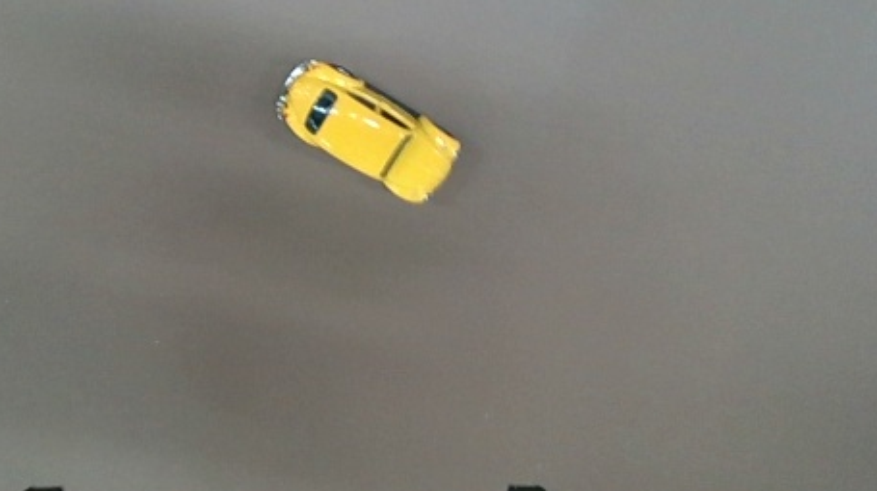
**Planning a pinch grasp on the yellow beetle car at column 336, row 114: how wide is it? I need it in centimeters.**
~4.5 centimeters

**Actual length of the yellow beetle car at column 336, row 114, please. I need it in centimeters.**
~10.7 centimeters

**Tell me the distance from the camera to the yellow beetle car at column 336, row 114. I need it in centimeters.**
~41.6 centimeters

